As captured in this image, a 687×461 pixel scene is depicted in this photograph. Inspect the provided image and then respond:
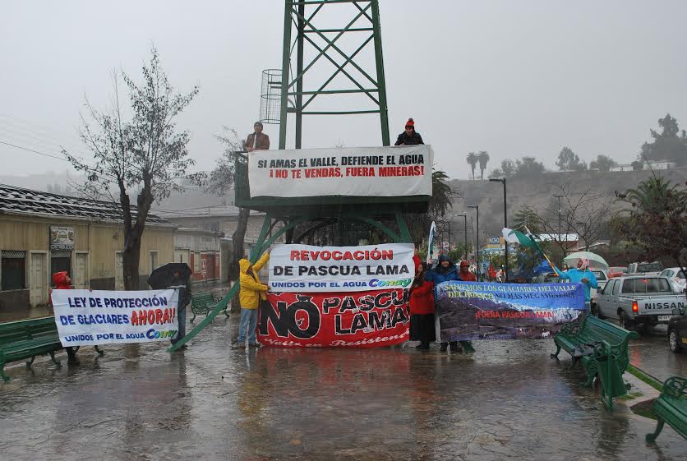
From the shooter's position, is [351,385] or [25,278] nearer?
[351,385]

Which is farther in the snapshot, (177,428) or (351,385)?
(351,385)

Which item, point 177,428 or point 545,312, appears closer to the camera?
point 177,428

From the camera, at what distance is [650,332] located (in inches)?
712

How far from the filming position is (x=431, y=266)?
566 inches

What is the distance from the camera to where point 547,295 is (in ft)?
41.4

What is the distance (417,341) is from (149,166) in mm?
15391

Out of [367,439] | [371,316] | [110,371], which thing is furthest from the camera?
[371,316]

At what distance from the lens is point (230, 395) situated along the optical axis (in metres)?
9.23

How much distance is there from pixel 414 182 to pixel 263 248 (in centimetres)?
373

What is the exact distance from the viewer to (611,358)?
8.26 metres

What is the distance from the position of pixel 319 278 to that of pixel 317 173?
2.20 meters

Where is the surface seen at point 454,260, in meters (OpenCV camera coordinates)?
(6.94, 1.84, 41.06)

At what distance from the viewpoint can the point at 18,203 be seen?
2809 cm

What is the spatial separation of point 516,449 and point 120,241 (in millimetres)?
32617

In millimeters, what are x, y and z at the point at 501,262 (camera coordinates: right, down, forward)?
(10628, 2153, 44281)

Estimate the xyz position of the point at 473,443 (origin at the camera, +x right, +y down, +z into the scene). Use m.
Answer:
(1.36, 2.22, 6.88)

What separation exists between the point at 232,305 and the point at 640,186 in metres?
34.5

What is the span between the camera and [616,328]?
9.37 meters

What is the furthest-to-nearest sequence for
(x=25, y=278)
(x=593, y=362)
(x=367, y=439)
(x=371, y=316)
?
1. (x=25, y=278)
2. (x=371, y=316)
3. (x=593, y=362)
4. (x=367, y=439)

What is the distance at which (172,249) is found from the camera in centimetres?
4359

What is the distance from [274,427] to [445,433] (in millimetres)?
1928

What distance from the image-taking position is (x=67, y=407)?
862 centimetres
